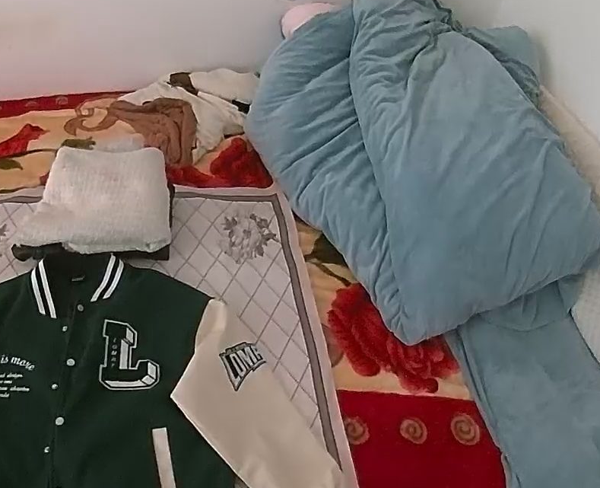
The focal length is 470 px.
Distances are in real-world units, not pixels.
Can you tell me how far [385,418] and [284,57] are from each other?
907 millimetres

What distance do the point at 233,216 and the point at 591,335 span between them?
91.3 centimetres

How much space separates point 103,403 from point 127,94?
3.366 ft

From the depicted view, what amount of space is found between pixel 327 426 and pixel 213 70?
1075mm

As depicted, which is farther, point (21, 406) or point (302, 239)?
point (302, 239)

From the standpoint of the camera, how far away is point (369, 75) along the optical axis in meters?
1.124

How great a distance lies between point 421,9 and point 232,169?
711 millimetres

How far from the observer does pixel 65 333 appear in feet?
2.573

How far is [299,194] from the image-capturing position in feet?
3.727

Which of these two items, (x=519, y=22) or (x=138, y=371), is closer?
(x=138, y=371)

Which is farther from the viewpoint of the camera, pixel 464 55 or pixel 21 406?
pixel 464 55

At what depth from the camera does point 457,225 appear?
93.4cm

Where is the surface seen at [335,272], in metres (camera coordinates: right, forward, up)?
(0.083, 1.093, -0.063)

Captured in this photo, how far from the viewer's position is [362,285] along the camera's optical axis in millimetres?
1088

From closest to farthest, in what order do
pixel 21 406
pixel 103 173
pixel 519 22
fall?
1. pixel 21 406
2. pixel 103 173
3. pixel 519 22

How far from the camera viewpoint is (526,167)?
94.3 centimetres

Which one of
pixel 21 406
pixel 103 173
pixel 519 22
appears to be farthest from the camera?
pixel 519 22

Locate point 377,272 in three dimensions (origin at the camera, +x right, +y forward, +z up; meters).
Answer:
(0.169, 1.020, -0.058)

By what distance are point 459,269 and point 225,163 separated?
0.661 m

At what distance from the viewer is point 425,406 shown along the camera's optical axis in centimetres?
90.9

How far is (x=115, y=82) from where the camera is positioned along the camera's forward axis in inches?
52.95

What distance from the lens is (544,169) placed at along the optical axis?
3.086 ft

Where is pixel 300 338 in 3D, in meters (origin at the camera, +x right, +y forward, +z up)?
(0.003, 0.941, -0.189)
